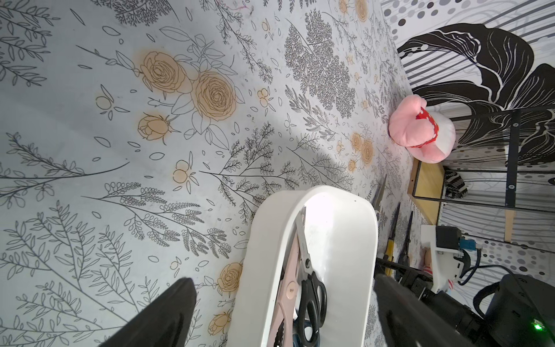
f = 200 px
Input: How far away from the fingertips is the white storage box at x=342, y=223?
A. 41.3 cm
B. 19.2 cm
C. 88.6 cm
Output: B. 19.2 cm
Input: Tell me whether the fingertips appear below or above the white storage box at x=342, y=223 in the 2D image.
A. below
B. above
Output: A. below
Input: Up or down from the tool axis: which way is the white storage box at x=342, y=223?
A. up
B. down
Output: B. down
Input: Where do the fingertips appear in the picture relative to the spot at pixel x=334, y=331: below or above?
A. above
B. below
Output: A. above
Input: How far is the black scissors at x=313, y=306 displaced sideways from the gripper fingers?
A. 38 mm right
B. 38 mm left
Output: A. 38 mm right
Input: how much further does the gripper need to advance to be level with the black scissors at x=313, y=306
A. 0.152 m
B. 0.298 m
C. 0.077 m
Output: C. 0.077 m
